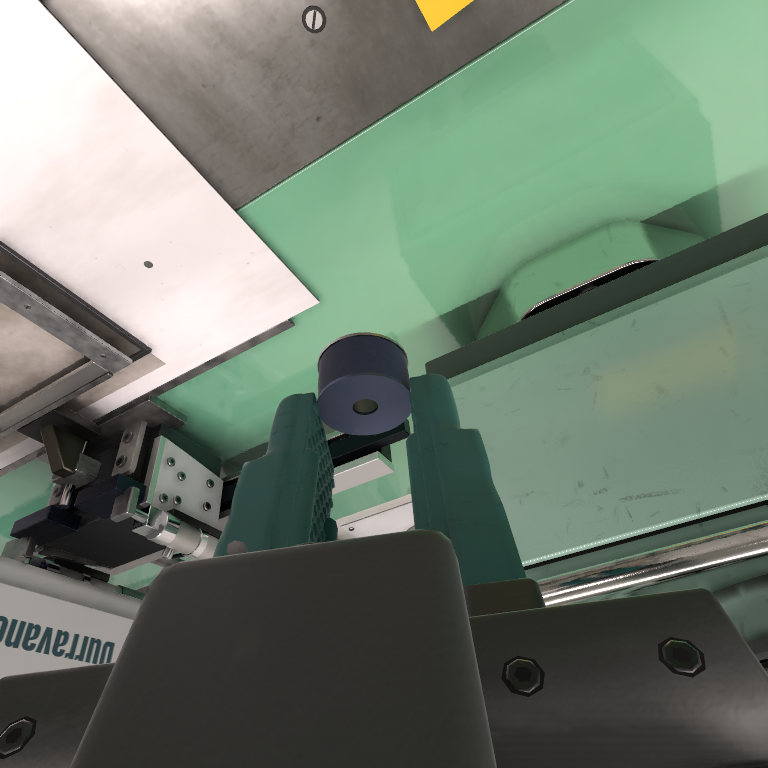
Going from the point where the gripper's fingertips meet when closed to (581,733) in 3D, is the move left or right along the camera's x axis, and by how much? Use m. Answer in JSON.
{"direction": "right", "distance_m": 0.024}

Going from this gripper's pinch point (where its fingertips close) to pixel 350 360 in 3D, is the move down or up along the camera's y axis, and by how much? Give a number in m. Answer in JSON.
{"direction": "up", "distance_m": 0.018}

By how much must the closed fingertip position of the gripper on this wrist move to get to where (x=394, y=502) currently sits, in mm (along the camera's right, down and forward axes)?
(17, 136, 521)

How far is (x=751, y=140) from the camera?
34.4 centimetres

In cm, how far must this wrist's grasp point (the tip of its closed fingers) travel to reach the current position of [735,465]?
19.3

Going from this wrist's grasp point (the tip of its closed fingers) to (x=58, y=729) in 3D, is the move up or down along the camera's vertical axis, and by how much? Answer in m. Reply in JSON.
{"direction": "down", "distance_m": 0.030}

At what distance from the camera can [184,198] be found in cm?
34.0

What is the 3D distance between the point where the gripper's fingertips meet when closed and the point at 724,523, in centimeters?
18.7

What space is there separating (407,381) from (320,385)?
0.024 metres

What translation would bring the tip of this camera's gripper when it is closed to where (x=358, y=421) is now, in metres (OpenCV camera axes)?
(-0.003, -0.001, -0.001)

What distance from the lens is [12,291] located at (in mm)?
360

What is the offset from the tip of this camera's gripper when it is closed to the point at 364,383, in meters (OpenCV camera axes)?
(-0.001, -0.012, -0.013)

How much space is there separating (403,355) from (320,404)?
1.11 inches

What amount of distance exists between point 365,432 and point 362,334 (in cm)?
3.0

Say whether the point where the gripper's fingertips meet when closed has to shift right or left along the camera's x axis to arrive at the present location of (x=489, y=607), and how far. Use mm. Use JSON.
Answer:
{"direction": "right", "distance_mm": 20}

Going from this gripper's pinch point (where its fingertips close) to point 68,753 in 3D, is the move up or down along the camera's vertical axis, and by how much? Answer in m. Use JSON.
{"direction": "down", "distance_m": 0.031}

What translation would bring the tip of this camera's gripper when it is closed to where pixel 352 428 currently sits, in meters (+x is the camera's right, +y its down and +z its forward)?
(-0.005, 0.001, 0.002)

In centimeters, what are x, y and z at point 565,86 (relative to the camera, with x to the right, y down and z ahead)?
(10.3, -16.9, 31.0)

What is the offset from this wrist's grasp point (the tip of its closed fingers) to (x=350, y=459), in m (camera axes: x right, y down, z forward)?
(-0.026, 0.055, 0.325)

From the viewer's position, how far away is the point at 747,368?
0.894ft
